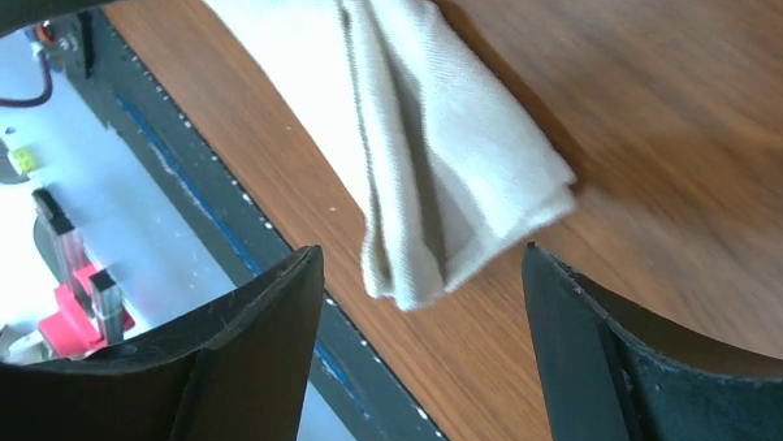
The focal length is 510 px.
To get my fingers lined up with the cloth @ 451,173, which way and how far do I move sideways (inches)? 0.4 inches right to line up with the cloth @ 451,173.
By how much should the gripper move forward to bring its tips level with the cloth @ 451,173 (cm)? That'd be 3.9 centimetres.
